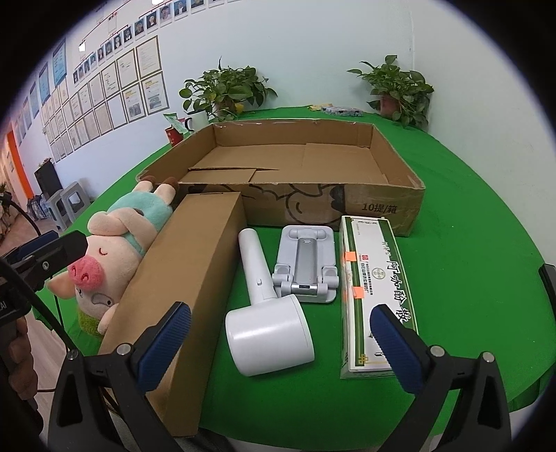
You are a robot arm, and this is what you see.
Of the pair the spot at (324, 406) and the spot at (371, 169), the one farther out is the spot at (371, 169).
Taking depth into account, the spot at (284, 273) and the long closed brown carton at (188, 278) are 9.5cm apart.
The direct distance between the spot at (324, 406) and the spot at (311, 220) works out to 20.7cm.
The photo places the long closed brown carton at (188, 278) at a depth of 16.0cm.
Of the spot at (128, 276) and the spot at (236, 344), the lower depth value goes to the spot at (236, 344).
